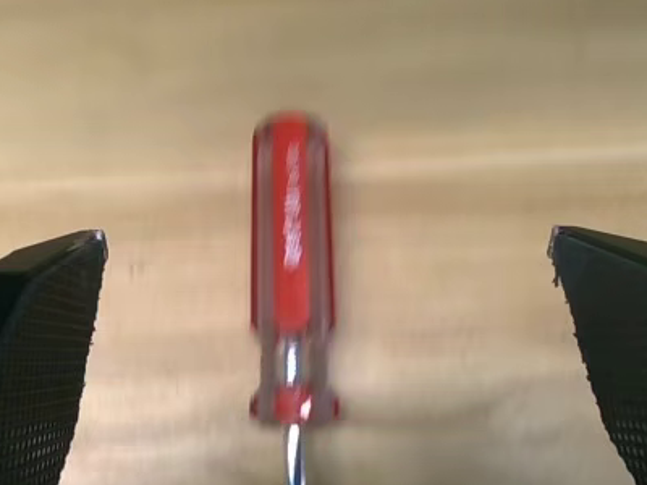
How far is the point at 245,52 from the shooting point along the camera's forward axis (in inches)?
8.10

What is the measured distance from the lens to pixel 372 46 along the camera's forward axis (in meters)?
0.204

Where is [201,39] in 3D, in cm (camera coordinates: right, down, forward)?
(-4.1, -6.9, 20.8)

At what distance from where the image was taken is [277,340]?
0.166 m

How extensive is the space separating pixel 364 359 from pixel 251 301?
1.35 inches

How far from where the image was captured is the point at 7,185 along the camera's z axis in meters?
0.197

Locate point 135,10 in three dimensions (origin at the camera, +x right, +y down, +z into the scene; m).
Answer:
(-0.066, -0.081, 0.213)

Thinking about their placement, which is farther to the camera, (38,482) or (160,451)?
(160,451)

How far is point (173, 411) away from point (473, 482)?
7.9 cm

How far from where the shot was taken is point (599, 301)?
0.092 metres

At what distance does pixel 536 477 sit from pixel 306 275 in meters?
0.075

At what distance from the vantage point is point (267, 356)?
0.548 feet

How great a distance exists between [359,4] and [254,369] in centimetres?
12.3

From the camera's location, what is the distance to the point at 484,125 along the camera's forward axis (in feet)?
0.637

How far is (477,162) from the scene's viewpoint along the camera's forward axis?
0.191 meters

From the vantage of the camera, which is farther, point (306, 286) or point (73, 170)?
point (73, 170)

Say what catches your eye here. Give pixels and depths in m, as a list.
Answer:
- red handle [291, 238]: 0.171 m

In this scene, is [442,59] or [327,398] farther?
[442,59]
